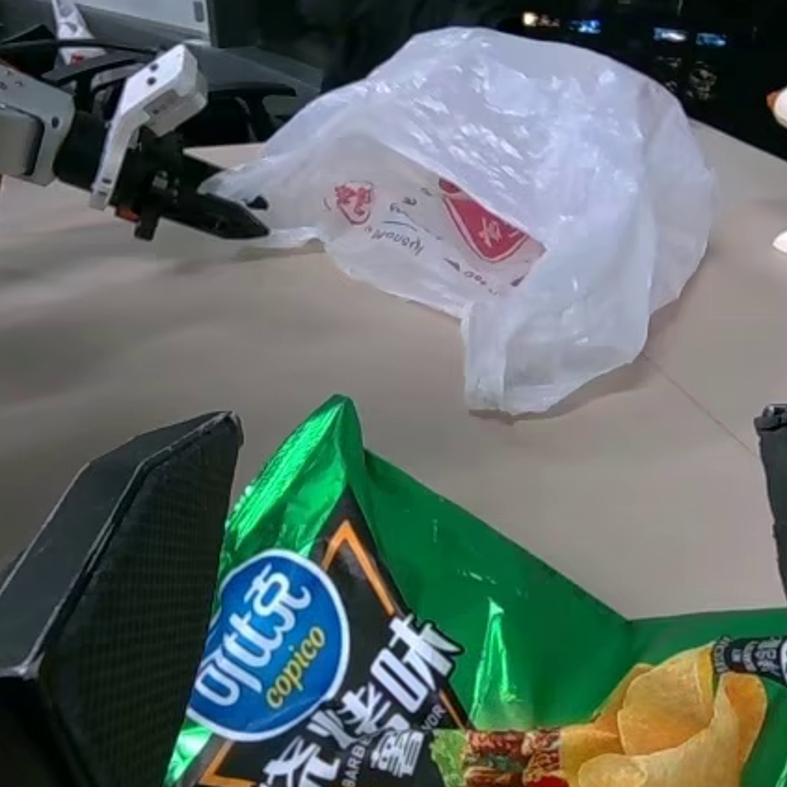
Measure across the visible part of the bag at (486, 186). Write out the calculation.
True size ~ 20.3 cm
Edge pixels: (402, 296), (589, 52)
Size in pixels = sqrt((589 - 402)**2 + (296 - 52)**2) = 307 px
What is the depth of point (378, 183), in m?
0.491
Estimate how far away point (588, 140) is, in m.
0.433
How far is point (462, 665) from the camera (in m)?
0.194
